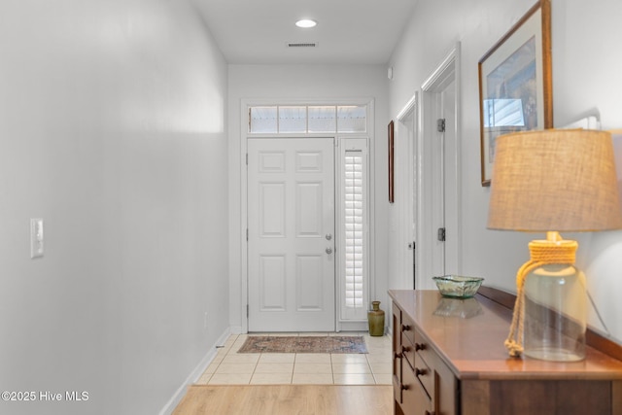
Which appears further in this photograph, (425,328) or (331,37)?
(331,37)

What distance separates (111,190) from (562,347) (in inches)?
70.5

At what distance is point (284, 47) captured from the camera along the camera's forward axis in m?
4.84

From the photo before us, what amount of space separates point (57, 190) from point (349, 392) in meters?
2.37

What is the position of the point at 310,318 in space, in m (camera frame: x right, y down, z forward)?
(0.00, 1.11, 5.41)

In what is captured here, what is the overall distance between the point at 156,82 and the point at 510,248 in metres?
2.02

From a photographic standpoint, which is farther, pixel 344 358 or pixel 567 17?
pixel 344 358

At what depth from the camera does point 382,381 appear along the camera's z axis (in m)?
3.73

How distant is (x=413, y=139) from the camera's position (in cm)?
419

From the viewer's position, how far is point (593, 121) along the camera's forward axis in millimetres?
1424

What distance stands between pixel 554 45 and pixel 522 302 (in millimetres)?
881

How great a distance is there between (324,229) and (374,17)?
2130mm

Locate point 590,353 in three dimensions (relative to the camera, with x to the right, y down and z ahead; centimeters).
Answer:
(68, 36, 132)

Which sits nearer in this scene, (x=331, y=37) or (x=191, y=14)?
(x=191, y=14)

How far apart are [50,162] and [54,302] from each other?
46 centimetres

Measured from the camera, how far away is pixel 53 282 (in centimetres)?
177

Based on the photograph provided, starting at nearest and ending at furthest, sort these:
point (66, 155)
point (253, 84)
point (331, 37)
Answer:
point (66, 155) < point (331, 37) < point (253, 84)

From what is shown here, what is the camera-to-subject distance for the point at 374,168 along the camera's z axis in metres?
5.39

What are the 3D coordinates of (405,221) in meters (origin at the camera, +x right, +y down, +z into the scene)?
(0.76, 0.11, 4.37)

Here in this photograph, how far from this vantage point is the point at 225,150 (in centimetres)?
521

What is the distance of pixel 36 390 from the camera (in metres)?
1.65

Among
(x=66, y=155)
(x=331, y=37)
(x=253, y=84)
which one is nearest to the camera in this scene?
(x=66, y=155)

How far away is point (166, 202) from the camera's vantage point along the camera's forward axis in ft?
10.3
